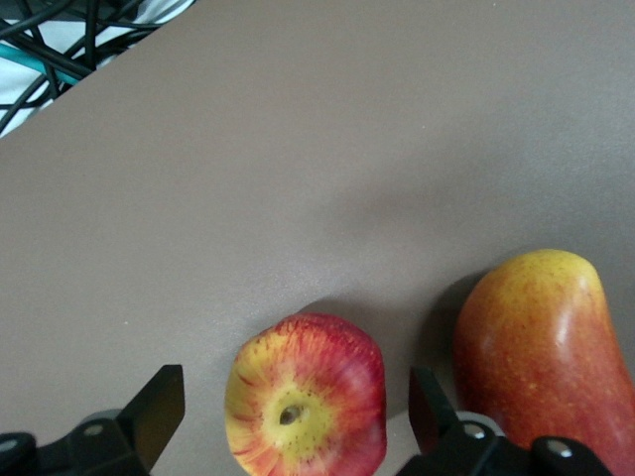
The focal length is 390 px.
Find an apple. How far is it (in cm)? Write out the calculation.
Pixel: (305, 394)
Edge pixels: (225, 394), (385, 394)
Apparent size = 385 - 225 = 160 px
Real size: about 6.1 cm
Depth = focal length * real size / apparent size = 390 * 6.1 / 160 = 14.9 cm
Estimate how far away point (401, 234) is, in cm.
20.0
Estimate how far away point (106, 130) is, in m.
0.234
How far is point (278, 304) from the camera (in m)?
0.210
